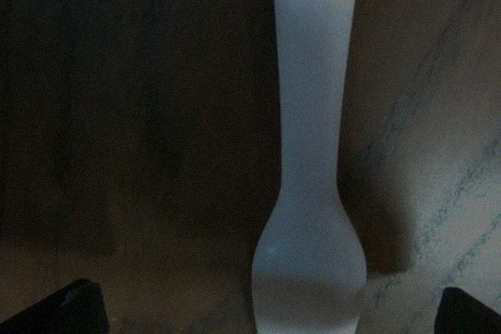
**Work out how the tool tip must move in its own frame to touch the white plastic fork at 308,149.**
right: 0.9 centimeters / up: 3.4 centimeters / forward: 1.5 centimeters

